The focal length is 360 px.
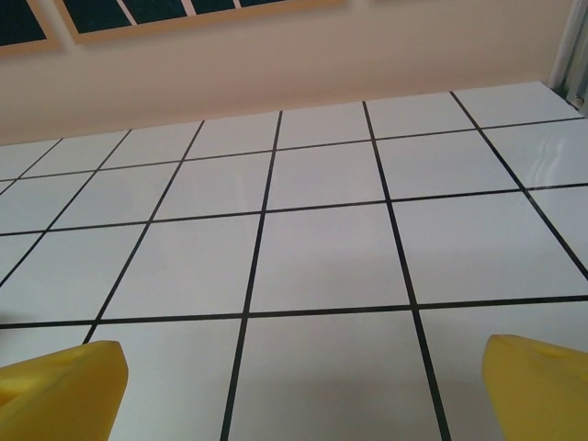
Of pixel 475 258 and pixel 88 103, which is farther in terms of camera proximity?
pixel 88 103

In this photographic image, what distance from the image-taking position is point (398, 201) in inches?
11.11

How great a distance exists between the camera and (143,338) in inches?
8.62

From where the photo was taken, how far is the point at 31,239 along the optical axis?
316 mm

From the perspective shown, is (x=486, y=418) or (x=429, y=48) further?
(x=429, y=48)

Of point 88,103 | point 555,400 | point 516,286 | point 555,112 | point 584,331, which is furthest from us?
point 88,103

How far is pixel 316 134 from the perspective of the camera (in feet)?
1.266

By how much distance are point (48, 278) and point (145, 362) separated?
0.128m

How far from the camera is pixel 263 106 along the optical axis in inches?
18.45

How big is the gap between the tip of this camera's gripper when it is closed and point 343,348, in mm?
110

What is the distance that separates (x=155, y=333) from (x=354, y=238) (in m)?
0.144

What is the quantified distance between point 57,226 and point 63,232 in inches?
0.62

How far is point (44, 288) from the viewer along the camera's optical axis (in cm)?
26.6

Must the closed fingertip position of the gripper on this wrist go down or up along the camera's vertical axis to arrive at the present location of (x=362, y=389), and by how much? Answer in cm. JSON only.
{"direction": "down", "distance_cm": 4.6}

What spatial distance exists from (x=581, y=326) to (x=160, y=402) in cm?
22.0

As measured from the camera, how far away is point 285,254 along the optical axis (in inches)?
10.11

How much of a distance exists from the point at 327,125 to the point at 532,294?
26.4 centimetres

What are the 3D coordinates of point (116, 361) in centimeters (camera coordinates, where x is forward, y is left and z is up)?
(9.1, 4.5, -3.5)

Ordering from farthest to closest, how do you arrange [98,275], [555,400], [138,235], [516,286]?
[138,235] > [98,275] > [516,286] > [555,400]

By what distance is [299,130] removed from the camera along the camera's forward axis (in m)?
0.399

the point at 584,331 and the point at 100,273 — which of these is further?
the point at 100,273

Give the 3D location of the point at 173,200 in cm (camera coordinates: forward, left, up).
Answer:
(33.0, 11.0, 2.1)

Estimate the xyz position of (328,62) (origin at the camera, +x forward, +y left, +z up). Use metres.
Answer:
(0.435, -0.042, 0.194)

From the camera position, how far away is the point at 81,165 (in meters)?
0.413

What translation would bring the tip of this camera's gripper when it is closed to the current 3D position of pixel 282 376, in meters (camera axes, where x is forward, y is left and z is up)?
(0.095, 0.008, -0.045)

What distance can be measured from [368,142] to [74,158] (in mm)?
344

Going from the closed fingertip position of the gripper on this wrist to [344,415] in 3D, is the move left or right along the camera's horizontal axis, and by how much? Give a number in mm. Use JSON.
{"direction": "right", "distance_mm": 22}
